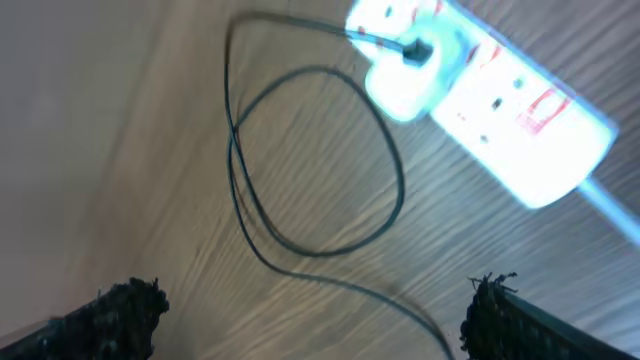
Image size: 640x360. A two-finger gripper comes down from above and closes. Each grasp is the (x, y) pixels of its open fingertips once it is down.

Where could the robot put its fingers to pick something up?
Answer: [[379, 43], [458, 99]]

